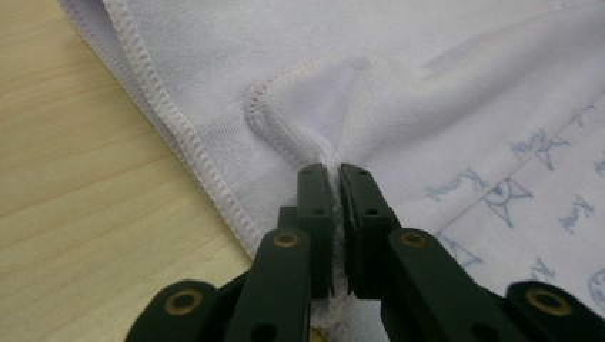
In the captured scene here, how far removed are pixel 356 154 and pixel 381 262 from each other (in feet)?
0.170

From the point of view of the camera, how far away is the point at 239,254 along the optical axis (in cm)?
8.8

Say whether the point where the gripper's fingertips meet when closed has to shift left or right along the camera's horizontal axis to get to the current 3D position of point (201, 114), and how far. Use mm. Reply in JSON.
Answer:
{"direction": "left", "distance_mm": 44}

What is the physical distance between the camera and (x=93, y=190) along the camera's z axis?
0.101 meters

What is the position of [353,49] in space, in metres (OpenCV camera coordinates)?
(0.025, -0.061, 0.155)

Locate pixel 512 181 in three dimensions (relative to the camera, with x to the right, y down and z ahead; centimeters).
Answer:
(11.6, 0.6, 17.0)

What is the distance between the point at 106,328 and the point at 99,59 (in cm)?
9.2

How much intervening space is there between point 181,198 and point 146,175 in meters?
0.016

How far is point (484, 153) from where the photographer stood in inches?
6.58

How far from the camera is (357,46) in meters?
0.164

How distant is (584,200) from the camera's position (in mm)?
179

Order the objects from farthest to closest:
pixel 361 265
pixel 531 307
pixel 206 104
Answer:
pixel 206 104, pixel 361 265, pixel 531 307

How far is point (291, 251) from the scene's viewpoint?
67 millimetres

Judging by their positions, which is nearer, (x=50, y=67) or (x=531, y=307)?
(x=531, y=307)

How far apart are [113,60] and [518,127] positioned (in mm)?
210

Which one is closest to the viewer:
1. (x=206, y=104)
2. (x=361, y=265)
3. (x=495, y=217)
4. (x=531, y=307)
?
(x=531, y=307)

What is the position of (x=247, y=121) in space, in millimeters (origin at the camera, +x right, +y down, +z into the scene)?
(-20, -18, 115)

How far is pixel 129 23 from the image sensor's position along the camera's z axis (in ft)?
0.324

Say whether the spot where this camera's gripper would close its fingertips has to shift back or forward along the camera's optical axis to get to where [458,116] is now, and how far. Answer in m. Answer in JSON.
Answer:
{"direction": "forward", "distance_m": 0.054}

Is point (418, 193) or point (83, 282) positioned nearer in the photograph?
point (83, 282)

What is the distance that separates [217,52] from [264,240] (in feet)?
0.287

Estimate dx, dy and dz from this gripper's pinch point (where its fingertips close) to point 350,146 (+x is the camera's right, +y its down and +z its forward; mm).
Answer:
(9, -17, 6)

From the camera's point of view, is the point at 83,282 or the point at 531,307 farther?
the point at 83,282

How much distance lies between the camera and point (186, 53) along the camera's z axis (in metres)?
0.116

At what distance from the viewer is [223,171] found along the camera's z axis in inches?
3.84

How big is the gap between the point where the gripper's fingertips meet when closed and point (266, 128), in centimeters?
3.2

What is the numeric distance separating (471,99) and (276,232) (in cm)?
14.9
